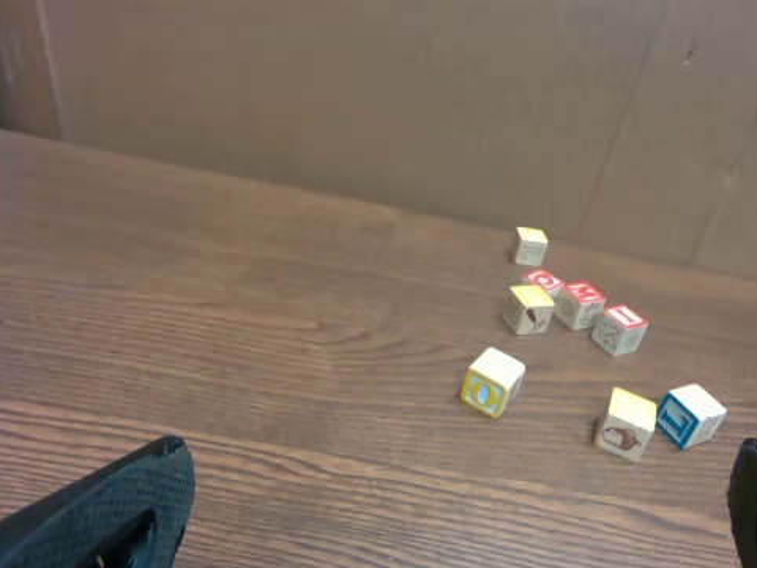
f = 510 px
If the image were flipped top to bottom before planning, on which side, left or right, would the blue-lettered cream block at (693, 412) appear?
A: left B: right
B: right
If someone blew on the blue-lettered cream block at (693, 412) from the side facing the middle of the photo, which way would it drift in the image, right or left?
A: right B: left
A: right
